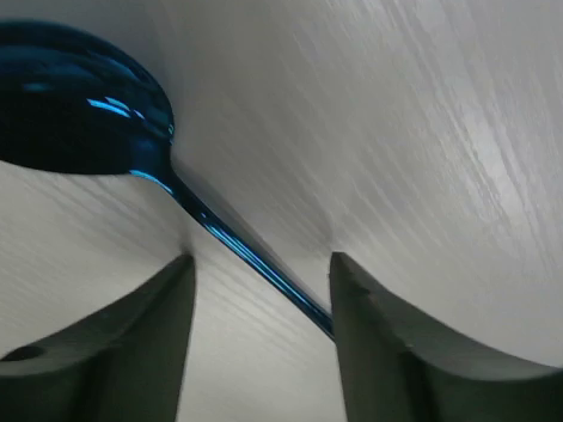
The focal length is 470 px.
How far is the dark blue spoon at x=40, y=98 from me, looking through this camera, in millimetres? Return JSON.
=> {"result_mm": 93}
Could you estimate how far pixel x=173, y=135 is from the camera, in millimetres? Return JSON.
=> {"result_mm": 115}
Is pixel x=435, y=209 out past 200 mm from the camera? Return JSON.
=> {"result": false}
Tell me the distance from the viewpoint to pixel x=12, y=115. Report lengths in millimetres. Return JSON.
=> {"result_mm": 95}
Pixel x=500, y=7 closer than 200 mm to the lens? Return JSON.
=> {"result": true}
Camera distance of pixel x=109, y=61, in millimetres? Return JSON.
=> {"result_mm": 97}
